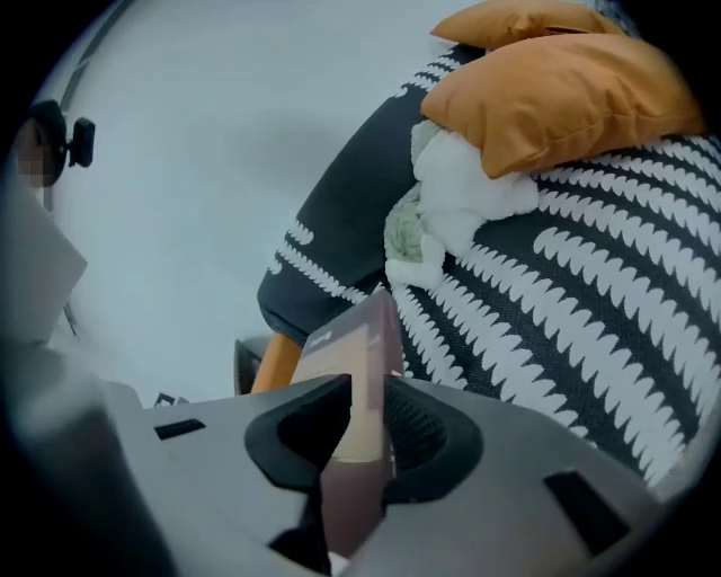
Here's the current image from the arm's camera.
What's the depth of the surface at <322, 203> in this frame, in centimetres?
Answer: 41.5cm
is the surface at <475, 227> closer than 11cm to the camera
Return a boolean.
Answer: False
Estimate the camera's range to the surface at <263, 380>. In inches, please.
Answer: 14.9in
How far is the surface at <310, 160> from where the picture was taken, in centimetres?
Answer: 40.1cm
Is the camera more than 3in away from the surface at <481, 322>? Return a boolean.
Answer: True
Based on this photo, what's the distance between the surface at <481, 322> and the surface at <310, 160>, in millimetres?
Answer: 552mm
